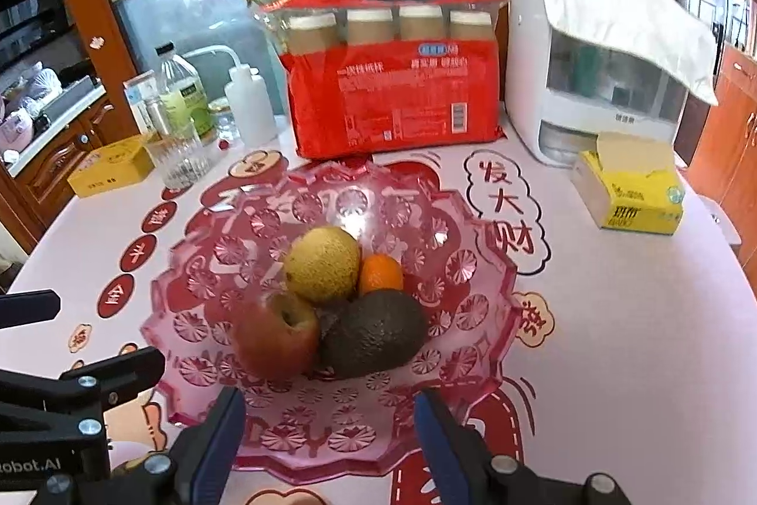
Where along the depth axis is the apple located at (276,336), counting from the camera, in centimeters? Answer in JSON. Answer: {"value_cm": 23.8}
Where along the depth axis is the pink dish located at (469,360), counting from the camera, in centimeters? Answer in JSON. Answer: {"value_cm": 21.3}
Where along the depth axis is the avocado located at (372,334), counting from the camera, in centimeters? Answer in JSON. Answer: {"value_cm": 23.4}
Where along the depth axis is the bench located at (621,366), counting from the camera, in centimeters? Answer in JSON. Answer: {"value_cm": 23.3}
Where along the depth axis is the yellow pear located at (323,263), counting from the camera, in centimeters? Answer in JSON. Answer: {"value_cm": 26.0}
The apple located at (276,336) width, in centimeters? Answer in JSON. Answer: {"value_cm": 6.2}
